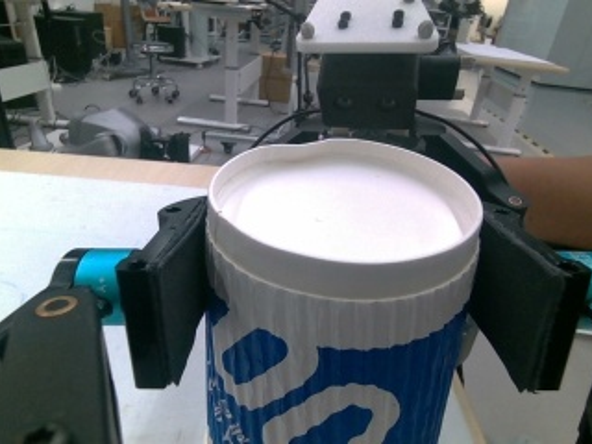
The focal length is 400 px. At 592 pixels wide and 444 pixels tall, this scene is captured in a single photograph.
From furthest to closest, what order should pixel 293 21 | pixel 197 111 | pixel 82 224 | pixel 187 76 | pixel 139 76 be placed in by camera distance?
pixel 187 76 > pixel 139 76 > pixel 197 111 > pixel 293 21 > pixel 82 224

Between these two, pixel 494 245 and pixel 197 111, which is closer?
pixel 494 245

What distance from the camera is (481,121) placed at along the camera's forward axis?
11.454 feet

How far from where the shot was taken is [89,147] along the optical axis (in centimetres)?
172.3

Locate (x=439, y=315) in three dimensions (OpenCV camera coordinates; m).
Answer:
(0.028, 0.018, 0.078)

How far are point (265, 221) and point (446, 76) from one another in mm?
121

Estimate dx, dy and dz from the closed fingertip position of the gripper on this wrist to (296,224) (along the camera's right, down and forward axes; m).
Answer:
(-0.009, -0.007, -0.026)

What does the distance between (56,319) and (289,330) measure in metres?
0.040

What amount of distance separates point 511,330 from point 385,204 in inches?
1.50

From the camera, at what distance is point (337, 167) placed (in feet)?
0.391

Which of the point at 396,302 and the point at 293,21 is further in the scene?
the point at 293,21

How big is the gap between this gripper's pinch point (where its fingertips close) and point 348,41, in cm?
8.2

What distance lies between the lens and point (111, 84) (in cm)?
346.8

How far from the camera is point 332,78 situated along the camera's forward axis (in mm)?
161

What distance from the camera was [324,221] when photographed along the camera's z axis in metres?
0.090

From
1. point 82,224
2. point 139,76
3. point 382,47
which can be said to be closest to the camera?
point 382,47

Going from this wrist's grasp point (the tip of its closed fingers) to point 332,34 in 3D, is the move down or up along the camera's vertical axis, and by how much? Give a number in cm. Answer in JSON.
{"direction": "up", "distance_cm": 7.8}

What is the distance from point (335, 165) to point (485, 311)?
0.186 ft

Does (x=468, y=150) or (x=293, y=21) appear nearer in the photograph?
(x=468, y=150)

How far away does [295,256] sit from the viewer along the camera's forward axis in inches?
2.81

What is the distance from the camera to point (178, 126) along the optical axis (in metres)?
2.641

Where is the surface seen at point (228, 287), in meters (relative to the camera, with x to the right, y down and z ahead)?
(-0.014, 0.013, 0.082)

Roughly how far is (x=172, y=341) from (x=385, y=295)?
0.042 meters

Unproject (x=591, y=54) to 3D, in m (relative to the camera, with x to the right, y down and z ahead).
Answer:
(3.217, -1.826, 4.333)

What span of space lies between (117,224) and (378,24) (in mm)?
327

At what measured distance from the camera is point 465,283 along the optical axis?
0.269ft

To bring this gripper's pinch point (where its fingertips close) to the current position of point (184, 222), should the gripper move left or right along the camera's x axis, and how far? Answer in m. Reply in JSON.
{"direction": "left", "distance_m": 0.035}
